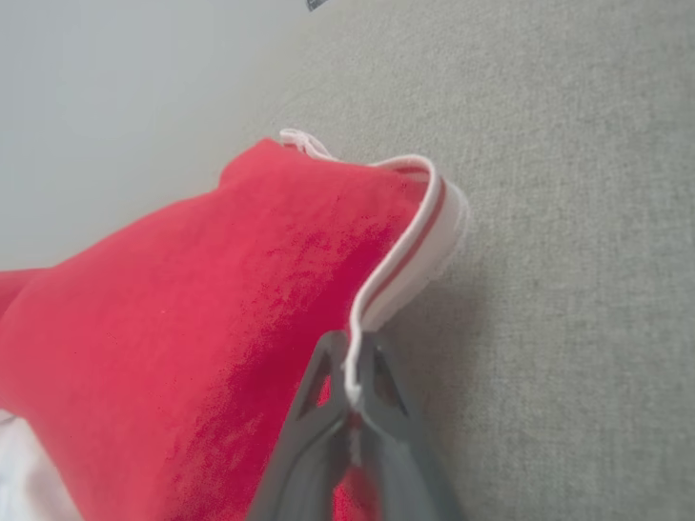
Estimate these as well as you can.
[request] Check whether the distance from the camera to the surface at (80, 74) exceeds 100 centimeters.
[reply] No
[request] Of the two, the surface at (81, 220) and the surface at (516, 425), which is closest to the camera?
[reply] The surface at (516, 425)
[request] So how far away from us is the surface at (106, 356) in this picture? Answer in cm.
[reply] 10.8 centimeters
[request] Does the camera see the surface at (625, 322) at a greater distance than the surface at (630, 170)?
[reply] No
[request] Not the pixel distance, the real one: how far is the surface at (625, 322) from the surface at (106, 356)? Answer in cm.
[reply] 13.1 centimeters
[request] Give me the range from the camera to the surface at (653, 31). Answer in cm.
[reply] 18.3 centimeters
